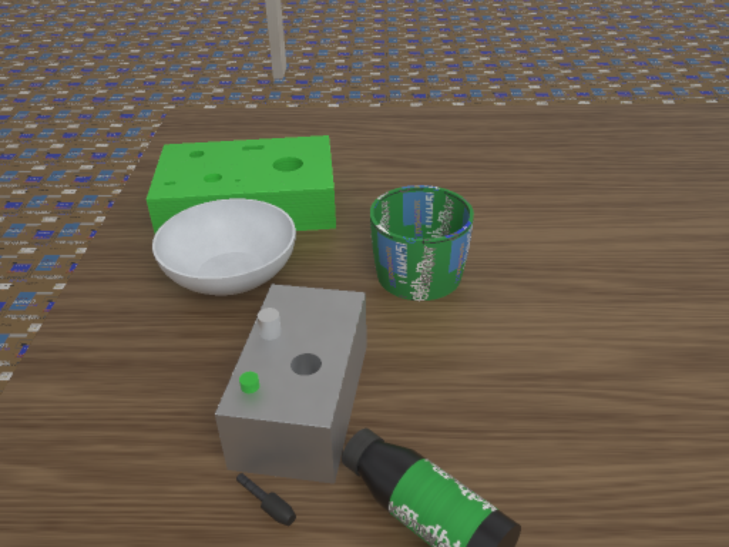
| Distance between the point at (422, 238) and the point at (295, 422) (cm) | 29.6 |
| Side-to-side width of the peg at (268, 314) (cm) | 1.6 |
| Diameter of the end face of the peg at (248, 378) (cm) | 1.3 |
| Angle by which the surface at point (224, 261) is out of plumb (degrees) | 89 |
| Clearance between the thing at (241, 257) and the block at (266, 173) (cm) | 0.7 |
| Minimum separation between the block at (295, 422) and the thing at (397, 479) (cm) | 0.5 |
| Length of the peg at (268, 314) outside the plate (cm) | 1.8 |
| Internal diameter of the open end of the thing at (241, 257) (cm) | 12.7 |
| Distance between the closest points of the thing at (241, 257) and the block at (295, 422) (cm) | 3.8 |
